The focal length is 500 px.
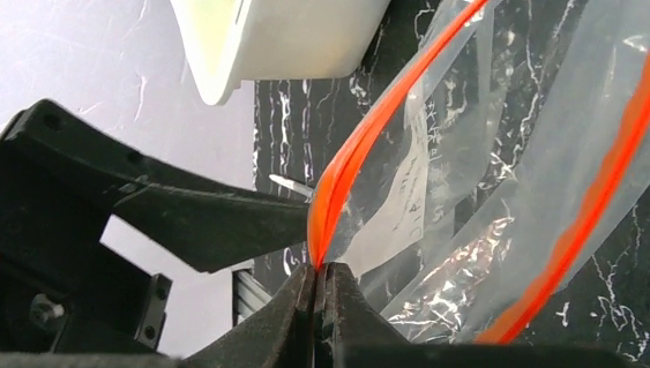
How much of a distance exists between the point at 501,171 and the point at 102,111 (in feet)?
1.733

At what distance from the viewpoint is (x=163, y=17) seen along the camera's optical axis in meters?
0.681

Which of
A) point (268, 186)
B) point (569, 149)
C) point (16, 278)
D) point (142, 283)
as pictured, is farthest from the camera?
point (268, 186)

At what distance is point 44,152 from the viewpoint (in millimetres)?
191

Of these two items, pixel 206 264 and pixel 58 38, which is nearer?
pixel 206 264

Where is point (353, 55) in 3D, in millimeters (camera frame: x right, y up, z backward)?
(26, 115, -459)

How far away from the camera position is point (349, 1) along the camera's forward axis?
1.315ft

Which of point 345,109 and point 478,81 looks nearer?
point 478,81

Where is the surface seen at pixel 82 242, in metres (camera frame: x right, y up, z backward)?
(-0.095, -0.023, -0.198)

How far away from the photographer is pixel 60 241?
19.0cm

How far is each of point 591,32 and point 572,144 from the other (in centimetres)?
6.4

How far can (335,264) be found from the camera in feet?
0.473

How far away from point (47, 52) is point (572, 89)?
59.2cm

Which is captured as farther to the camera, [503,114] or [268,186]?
[268,186]

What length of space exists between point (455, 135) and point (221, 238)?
0.222 metres

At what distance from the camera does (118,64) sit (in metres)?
0.664

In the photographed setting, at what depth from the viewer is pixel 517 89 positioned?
1.089 feet

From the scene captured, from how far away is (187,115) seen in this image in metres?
0.717

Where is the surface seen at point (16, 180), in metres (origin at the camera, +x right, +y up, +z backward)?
(-0.113, 0.001, -0.187)

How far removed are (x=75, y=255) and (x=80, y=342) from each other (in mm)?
33

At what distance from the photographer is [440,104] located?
15.50 inches

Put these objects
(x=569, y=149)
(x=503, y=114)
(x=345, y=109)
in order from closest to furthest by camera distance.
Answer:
1. (x=569, y=149)
2. (x=503, y=114)
3. (x=345, y=109)

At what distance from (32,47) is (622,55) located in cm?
62.4
